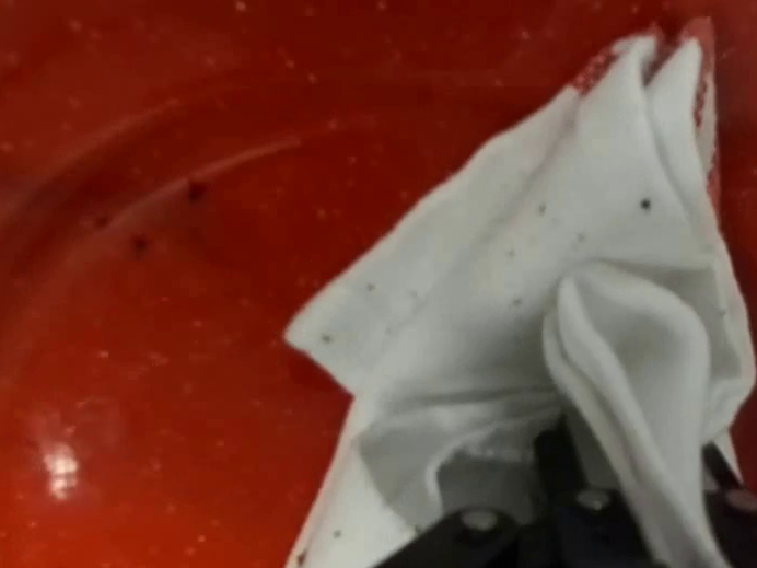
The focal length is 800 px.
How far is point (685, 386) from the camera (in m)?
0.137
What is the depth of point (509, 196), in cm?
14.9
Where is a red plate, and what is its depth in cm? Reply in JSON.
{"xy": [106, 472], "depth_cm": 17.4}
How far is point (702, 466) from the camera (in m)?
0.139
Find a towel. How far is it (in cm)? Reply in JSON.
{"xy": [539, 302], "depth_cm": 14.7}
